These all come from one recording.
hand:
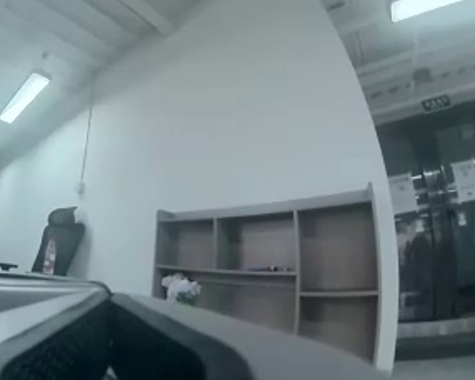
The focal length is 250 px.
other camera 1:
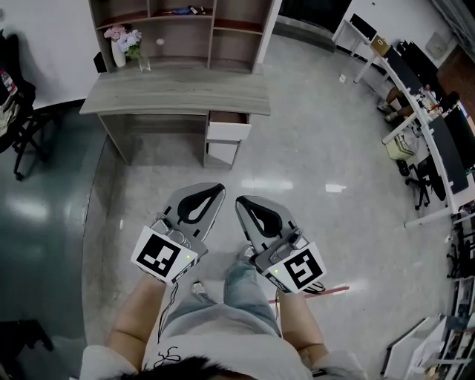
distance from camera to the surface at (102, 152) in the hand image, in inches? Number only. 66.1
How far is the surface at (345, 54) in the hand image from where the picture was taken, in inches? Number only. 44.2
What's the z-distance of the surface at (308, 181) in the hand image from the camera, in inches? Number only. 42.4
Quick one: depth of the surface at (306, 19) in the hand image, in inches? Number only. 48.5
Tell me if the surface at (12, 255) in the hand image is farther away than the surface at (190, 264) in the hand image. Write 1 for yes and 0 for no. 1
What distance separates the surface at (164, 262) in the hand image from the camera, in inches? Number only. 44.1
